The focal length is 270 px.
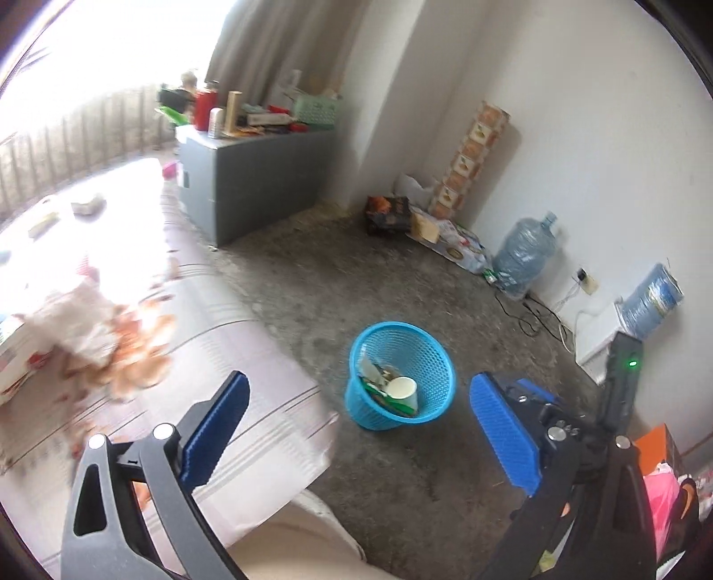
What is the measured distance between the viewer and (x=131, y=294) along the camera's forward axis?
21.6 cm

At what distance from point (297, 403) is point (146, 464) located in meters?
0.172

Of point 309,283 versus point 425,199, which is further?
point 425,199

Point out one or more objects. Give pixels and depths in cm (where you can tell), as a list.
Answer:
- grey cabinet (259, 179): 87.0 cm
- water jug (522, 259)
- white appliance (597, 344)
- cloth-covered table (214, 348): 21.5 cm
- white paper cup (403, 388): 60.4 cm
- blue mesh trash basket (428, 353)

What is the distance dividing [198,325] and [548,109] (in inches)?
63.98

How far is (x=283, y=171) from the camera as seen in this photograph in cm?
93.7

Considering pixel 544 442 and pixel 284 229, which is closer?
pixel 544 442

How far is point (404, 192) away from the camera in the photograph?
55.07 inches

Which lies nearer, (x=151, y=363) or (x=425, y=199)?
(x=151, y=363)

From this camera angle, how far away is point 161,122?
1.253 meters

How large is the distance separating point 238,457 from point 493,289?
1.364 metres

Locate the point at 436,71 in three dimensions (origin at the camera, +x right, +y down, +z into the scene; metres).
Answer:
(0.377, -1.080, 0.917)

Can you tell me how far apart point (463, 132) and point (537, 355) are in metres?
1.226

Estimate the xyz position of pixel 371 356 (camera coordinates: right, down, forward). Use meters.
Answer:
(0.039, 0.139, 0.677)

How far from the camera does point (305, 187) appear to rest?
1.119 meters

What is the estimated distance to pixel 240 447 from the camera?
17.1 cm

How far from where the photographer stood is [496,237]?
4.624ft

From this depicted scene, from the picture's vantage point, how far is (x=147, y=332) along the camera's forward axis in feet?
0.654
